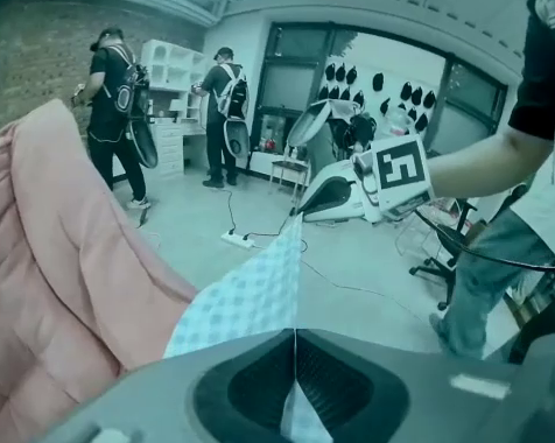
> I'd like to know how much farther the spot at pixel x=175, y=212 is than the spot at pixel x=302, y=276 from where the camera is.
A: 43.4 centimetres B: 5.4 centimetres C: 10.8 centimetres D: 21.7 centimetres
A: 43.4 centimetres
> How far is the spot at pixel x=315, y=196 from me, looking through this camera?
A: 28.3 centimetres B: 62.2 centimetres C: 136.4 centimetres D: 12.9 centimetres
A: 28.3 centimetres
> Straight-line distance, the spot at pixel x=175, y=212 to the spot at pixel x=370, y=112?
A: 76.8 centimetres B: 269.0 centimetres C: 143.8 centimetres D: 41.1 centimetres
B: 269.0 centimetres
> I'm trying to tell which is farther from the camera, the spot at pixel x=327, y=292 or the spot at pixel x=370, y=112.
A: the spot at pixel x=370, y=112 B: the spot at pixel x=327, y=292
A: the spot at pixel x=370, y=112
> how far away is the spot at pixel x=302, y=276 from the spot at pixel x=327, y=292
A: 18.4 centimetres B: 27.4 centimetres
A: 18.4 centimetres
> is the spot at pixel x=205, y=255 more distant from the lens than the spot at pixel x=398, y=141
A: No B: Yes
B: Yes
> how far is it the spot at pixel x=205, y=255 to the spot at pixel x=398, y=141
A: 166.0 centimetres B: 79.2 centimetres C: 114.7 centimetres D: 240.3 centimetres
C: 114.7 centimetres
